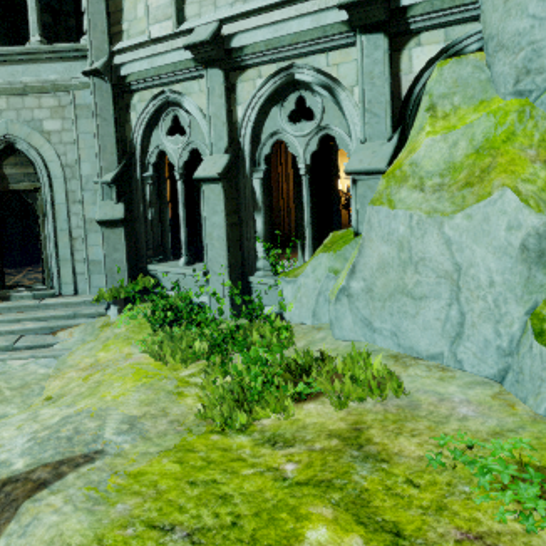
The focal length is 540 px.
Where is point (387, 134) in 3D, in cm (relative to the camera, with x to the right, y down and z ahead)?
(173, -219, 861)

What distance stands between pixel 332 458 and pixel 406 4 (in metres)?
6.55

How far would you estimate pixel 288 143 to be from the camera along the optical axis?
33.5ft

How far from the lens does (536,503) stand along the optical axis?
14.2ft

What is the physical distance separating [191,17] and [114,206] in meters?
4.51

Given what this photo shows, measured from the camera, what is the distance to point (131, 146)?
12.2m

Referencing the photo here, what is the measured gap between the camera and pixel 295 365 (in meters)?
7.07

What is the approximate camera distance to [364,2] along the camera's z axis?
789cm

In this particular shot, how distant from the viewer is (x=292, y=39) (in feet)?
30.0

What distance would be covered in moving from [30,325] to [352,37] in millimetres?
8833

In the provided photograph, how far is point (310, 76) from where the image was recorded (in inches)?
374

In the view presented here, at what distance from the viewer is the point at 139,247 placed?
1271 cm

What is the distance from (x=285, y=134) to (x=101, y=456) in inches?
265

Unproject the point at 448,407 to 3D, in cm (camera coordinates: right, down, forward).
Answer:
(172, 134, 607)

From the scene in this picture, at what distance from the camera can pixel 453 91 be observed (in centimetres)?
782

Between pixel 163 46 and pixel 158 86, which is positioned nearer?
pixel 163 46

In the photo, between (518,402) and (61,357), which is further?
(61,357)

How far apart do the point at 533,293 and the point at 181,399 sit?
4.24 meters

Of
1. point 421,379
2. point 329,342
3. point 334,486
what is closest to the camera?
point 334,486

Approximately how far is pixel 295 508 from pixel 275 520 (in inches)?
7.8

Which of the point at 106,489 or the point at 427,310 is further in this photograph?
the point at 427,310

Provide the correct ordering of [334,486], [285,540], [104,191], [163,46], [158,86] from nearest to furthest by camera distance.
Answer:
1. [285,540]
2. [334,486]
3. [163,46]
4. [158,86]
5. [104,191]

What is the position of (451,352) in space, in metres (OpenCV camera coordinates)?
(2.06, 0.91, 7.06)
